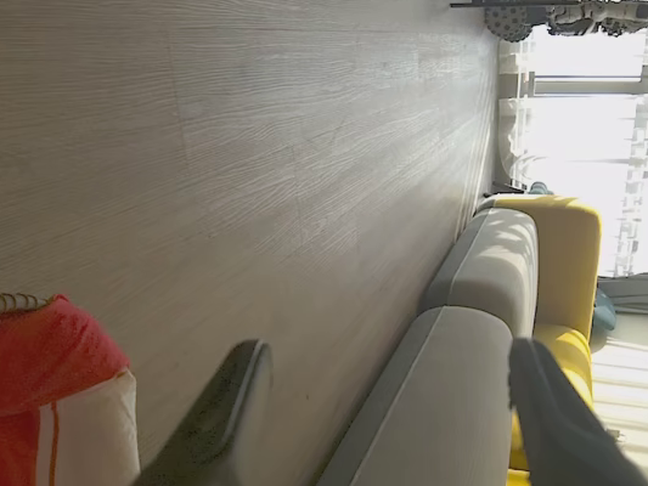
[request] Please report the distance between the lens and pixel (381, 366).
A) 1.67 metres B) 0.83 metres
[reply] A)
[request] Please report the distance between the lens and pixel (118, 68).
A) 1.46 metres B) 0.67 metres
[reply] B)
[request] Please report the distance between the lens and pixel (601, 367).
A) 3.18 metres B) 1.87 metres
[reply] A)
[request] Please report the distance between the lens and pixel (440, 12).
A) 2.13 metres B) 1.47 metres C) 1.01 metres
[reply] A)
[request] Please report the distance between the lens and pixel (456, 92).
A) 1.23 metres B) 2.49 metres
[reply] B)
